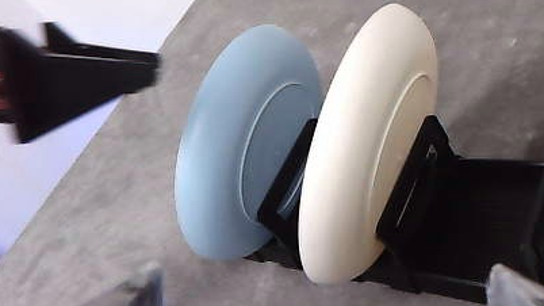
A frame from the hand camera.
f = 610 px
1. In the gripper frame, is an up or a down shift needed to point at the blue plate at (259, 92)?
down
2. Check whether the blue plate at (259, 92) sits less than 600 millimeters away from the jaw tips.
yes
